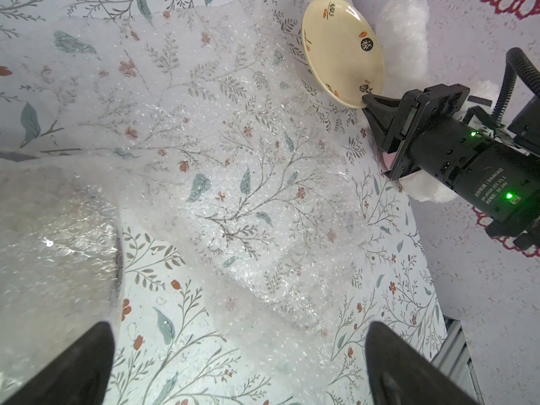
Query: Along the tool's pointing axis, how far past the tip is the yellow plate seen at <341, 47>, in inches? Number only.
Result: 15
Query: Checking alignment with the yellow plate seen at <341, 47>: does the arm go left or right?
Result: right
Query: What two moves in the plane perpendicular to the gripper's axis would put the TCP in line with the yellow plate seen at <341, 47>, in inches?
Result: right: 6, up: 3
